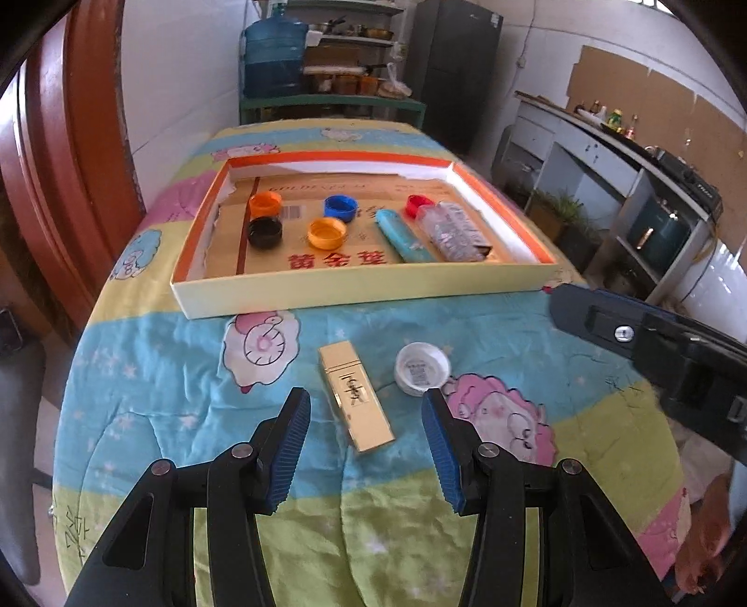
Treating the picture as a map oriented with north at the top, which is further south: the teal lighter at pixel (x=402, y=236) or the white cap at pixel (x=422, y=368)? The white cap.
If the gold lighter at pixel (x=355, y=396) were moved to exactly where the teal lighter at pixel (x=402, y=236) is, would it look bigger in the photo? No.
